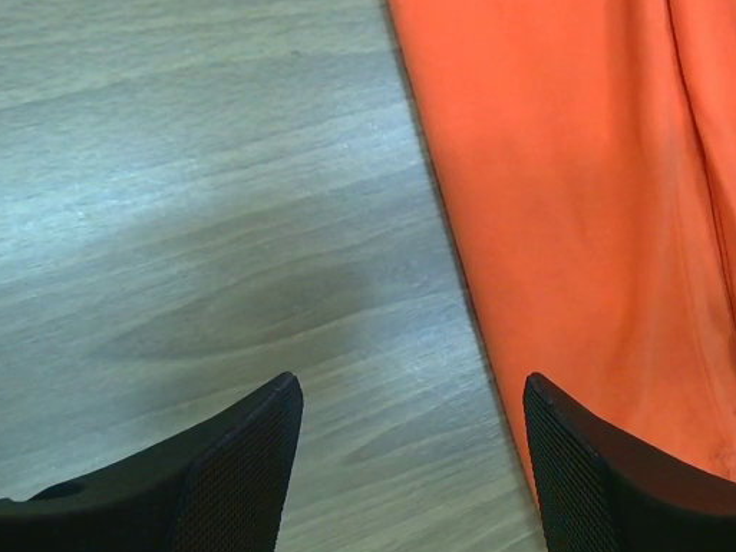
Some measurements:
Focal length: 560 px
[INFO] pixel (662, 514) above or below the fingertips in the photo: below
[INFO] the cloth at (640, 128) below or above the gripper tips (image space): above
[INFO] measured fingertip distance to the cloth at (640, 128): 6.3 inches
